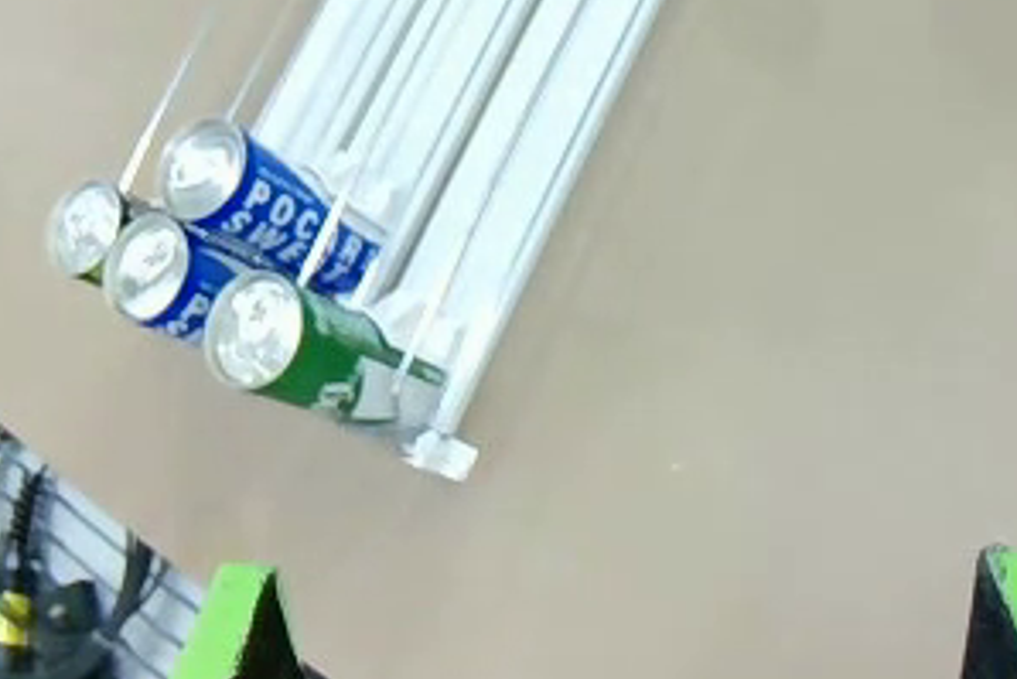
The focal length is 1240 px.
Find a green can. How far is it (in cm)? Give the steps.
Location: (284, 342)
Opposite edges: (304, 403), (342, 308)
Span in pixels = sqrt((342 - 304)^2 + (403 - 308)^2) = 102 px
Actual span ≈ 4.5 cm
Depth = focal length * actual span / span in pixels = 1240 * 4.5 / 102 = 54.7 cm
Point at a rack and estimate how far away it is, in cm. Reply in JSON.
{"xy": [441, 93], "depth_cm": 68.7}
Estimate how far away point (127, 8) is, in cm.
81.3
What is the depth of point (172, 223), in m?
0.545
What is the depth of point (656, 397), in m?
0.591
